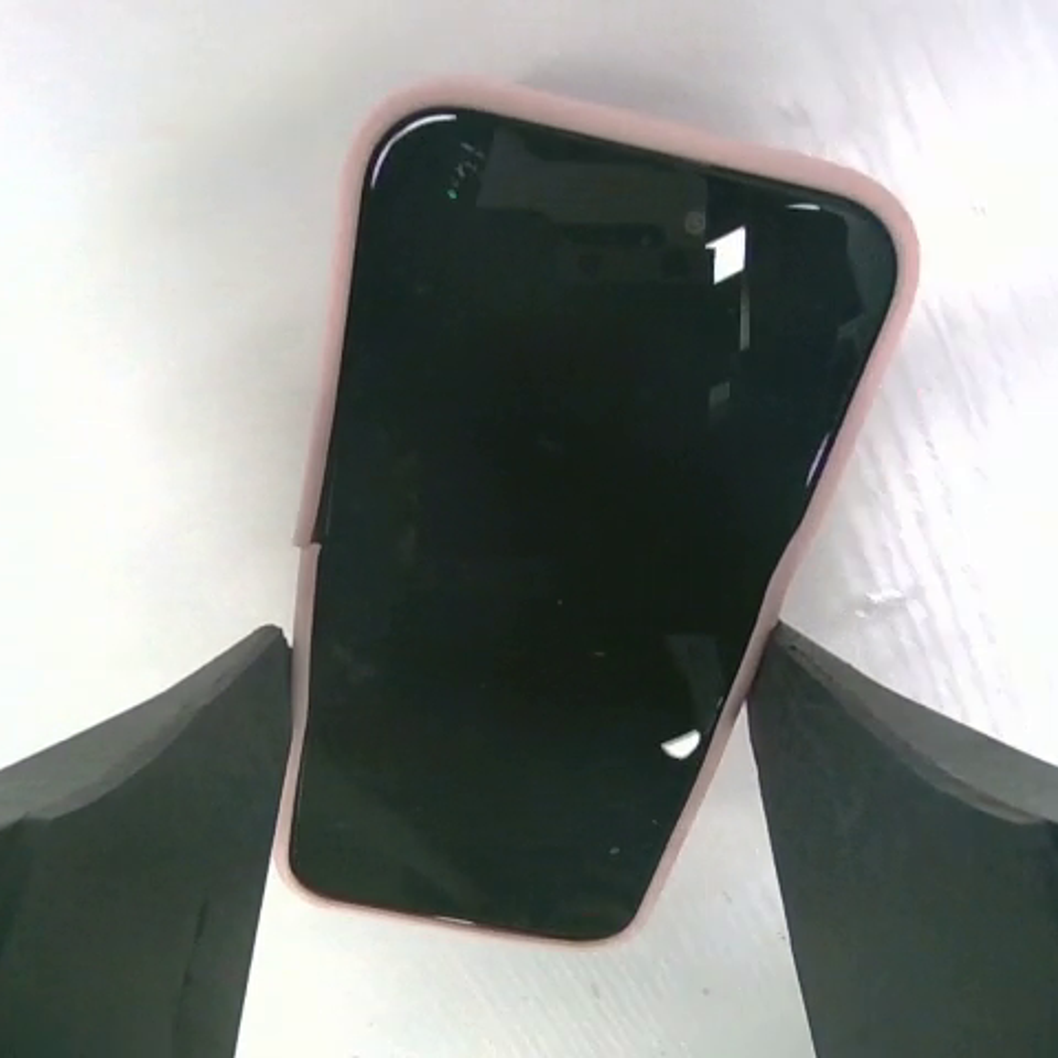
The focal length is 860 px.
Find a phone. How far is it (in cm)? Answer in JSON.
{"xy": [613, 329], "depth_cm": 11.6}
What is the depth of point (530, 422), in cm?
12.1
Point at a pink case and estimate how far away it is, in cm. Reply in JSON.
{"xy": [512, 100], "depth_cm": 10.7}
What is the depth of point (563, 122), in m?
0.11
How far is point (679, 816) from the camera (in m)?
0.15
